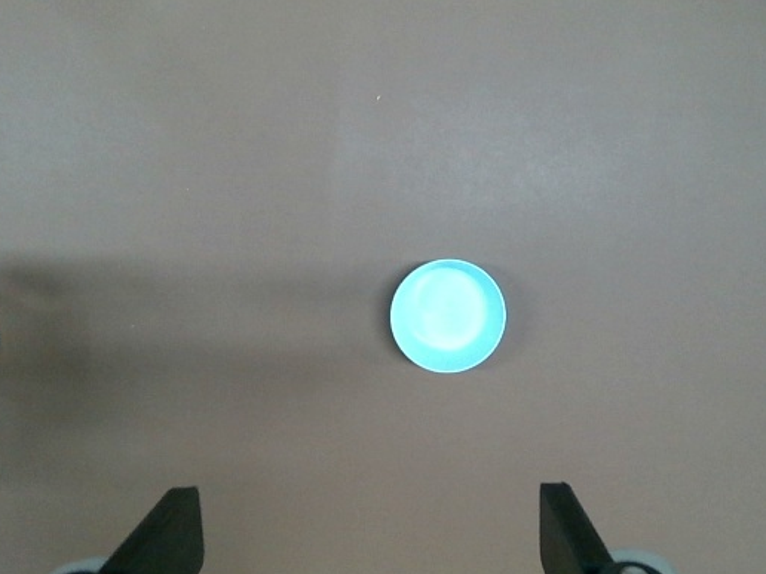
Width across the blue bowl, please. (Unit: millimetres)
Roughly 122 millimeters.
